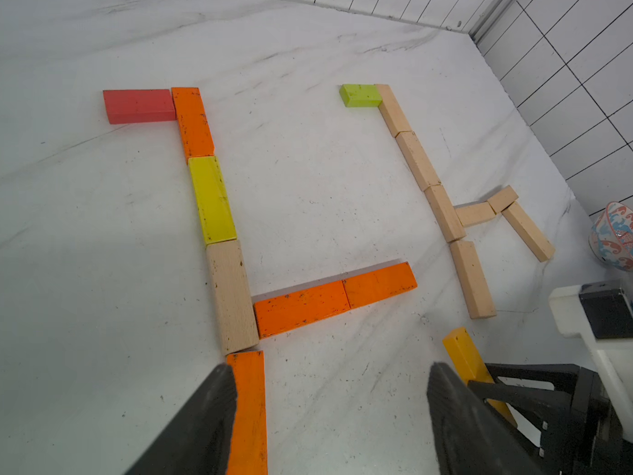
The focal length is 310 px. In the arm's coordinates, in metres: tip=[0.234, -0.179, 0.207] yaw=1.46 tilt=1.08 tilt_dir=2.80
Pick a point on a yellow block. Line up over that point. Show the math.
Yellow block: pixel (211, 196)
Spot straight below the gripper: (230, 396)
Offset right in the picture ≈ -0.045 m
Offset up in the picture ≈ 0.153 m
Picture right, in the arm's axes = (cos(yaw), sin(yaw)) = (cos(1.46), sin(1.46)) = (0.111, 0.994)
Picture up, in the arm's axes = (-sin(yaw), cos(yaw)) = (-0.994, 0.111)
Move = offset right × picture right + offset up × picture up = -0.045 × (0.111, 0.994) + 0.153 × (-0.994, 0.111) = (-0.157, -0.028) m
Goal = tip + move = (0.234, -0.179) + (-0.157, -0.028) = (0.077, -0.207) m
Distance to move = √((-0.157)² + (-0.028)²) = 0.159 m
Lined up before the move (within 0.02 m)? 0.159 ≥ 0.02, so no
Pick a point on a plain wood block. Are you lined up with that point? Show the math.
Plain wood block: pixel (232, 299)
Spot straight below the gripper: (230, 396)
Offset right in the picture ≈ -0.011 m
Offset up in the picture ≈ 0.066 m
Picture right, in the arm's axes = (cos(yaw), sin(yaw)) = (cos(1.46), sin(1.46)) = (0.111, 0.994)
Picture up, in the arm's axes = (-sin(yaw), cos(yaw)) = (-0.994, 0.111)
Move = offset right × picture right + offset up × picture up = -0.011 × (0.111, 0.994) + 0.066 × (-0.994, 0.111) = (-0.067, -0.004) m
Goal = tip + move = (0.234, -0.179) + (-0.067, -0.004) = (0.167, -0.183) m
Distance to move = √((-0.067)² + (-0.004)²) = 0.067 m
Lined up (within 0.02 m)? 0.067 ≥ 0.02, so no
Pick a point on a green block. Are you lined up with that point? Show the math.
Green block: pixel (357, 94)
Spot straight below the gripper: (230, 396)
Offset right in the picture ≈ 0.120 m
Offset up in the picture ≈ 0.358 m
Picture right, in the arm's axes = (cos(yaw), sin(yaw)) = (cos(1.46), sin(1.46)) = (0.111, 0.994)
Picture up, in the arm's axes = (-sin(yaw), cos(yaw)) = (-0.994, 0.111)
Move = offset right × picture right + offset up × picture up = 0.120 × (0.111, 0.994) + 0.358 × (-0.994, 0.111) = (-0.343, 0.159) m
Goal = tip + move = (0.234, -0.179) + (-0.343, 0.159) = (-0.109, -0.020) m
Distance to move = √((-0.343)² + 0.159²) = 0.378 m
Lined up (within 0.02 m)? 0.378 ≥ 0.02, so no
